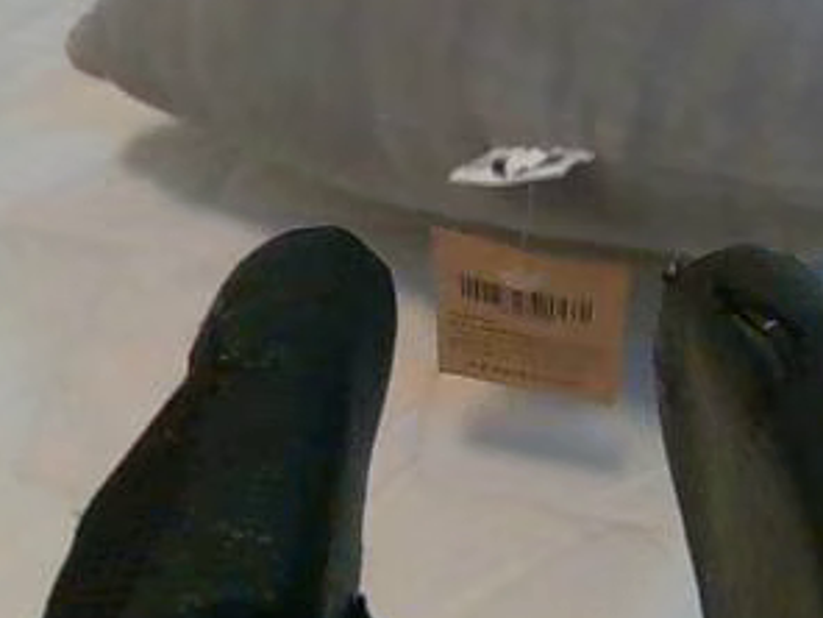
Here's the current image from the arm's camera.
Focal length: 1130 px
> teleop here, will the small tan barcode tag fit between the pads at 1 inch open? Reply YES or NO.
NO
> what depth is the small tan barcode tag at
10.1 inches
